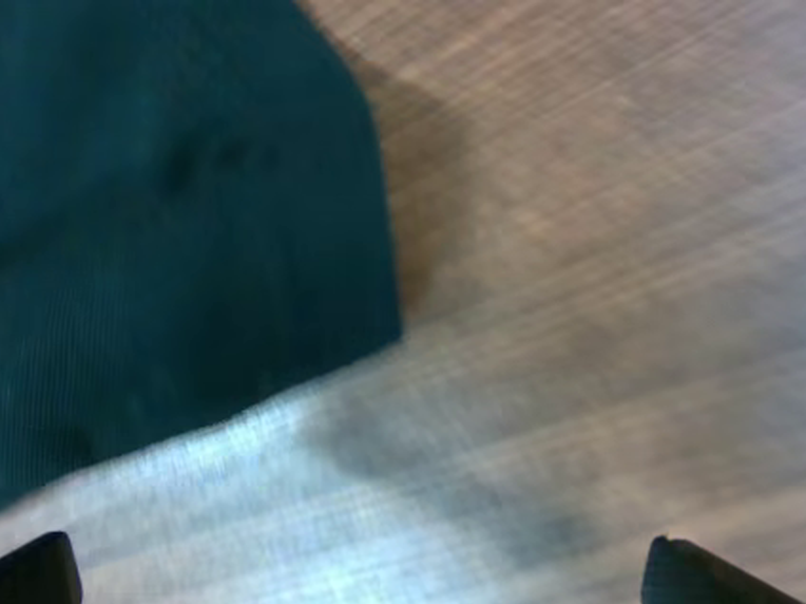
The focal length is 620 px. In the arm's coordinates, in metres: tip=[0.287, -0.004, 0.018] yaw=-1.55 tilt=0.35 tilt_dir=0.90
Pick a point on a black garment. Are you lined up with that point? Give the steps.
Black garment: pixel (82, 249)
Going straight down, the gripper lands at: (414, 485)
Error right in the picture ≈ -0.075 m
Error up in the picture ≈ 0.046 m
Picture right, in the arm's axes = (cos(yaw), sin(yaw)) = (cos(-1.55), sin(-1.55)) = (0.021, -1.000)
Picture up, in the arm's axes = (-sin(yaw), cos(yaw)) = (1.000, 0.021)
Move = error right · picture right + error up · picture up = -0.075 · (0.021, -1.000) + 0.046 · (1.000, 0.021) = (0.044, 0.076) m
Goal = tip + move = (0.287, -0.004) + (0.044, 0.076) = (0.331, 0.072) m
Length of the move = √(0.044² + 0.076²) = 0.088 m
Lined up (within 0.02 m)? 0.088 ≥ 0.02, so no
